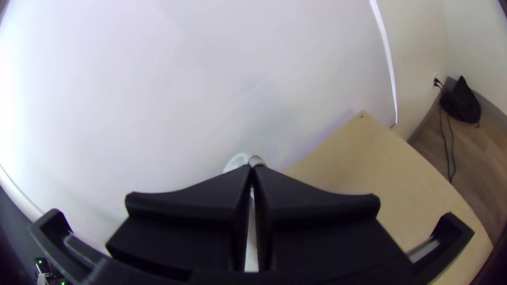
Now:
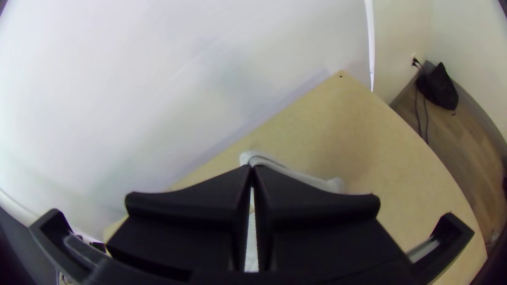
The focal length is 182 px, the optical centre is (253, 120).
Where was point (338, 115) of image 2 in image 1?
[358, 153]
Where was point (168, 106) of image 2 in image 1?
[210, 147]
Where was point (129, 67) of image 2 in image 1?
[175, 114]
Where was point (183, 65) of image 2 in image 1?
[223, 114]
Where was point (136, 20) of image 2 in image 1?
[180, 75]
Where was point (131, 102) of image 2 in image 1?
[177, 143]
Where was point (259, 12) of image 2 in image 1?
[285, 65]
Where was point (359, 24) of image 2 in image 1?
[377, 59]
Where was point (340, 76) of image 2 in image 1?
[361, 116]
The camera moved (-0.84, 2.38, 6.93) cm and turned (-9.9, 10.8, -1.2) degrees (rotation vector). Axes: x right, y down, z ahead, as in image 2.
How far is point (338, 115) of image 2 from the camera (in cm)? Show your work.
In image 1: (358, 153)
Lens distortion: too large to triangulate
Estimated depth ≈ 38.1 cm
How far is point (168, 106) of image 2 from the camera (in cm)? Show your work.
In image 1: (210, 147)
Lens distortion: too large to triangulate
Estimated depth ≈ 41.5 cm
